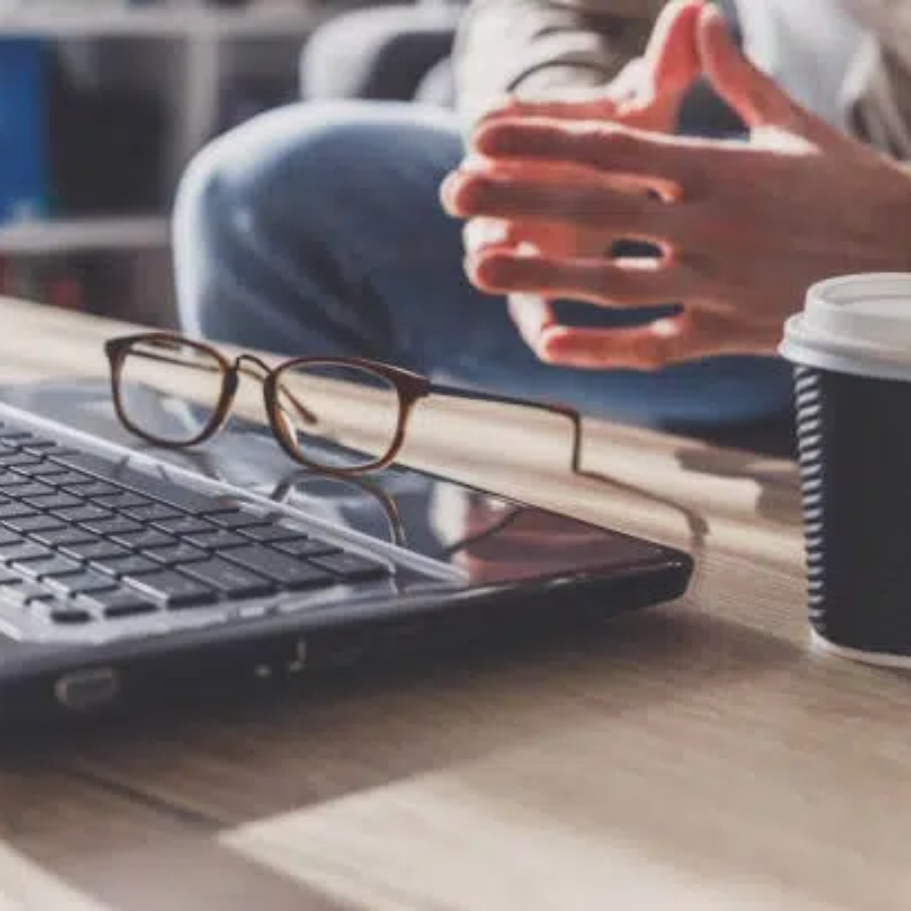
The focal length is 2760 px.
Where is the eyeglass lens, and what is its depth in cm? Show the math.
Location: (338, 414)
Opposite edges: (277, 394), (398, 432)
Apparent size = sqrt((398 - 277)^2 + (432 - 394)^2) = 127 px
Physical size ≈ 5.4 cm
Distance from the camera = focal length * physical size / apparent size = 2760 * 5.4 / 127 = 117.4 cm
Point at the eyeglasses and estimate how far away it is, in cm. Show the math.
Location: (293, 400)
Opposite edges: (114, 382), (579, 432)
Apparent size = sqrt((579 - 114)^2 + (432 - 382)^2) = 468 px
Physical size ≈ 19.1 cm
Distance from the camera = focal length * physical size / apparent size = 2760 * 19.1 / 468 = 112.6 cm
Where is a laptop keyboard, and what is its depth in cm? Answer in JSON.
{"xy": [90, 528], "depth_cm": 86.2}
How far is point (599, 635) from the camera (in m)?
0.882
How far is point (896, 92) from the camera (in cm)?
153.4
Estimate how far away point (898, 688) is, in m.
0.844
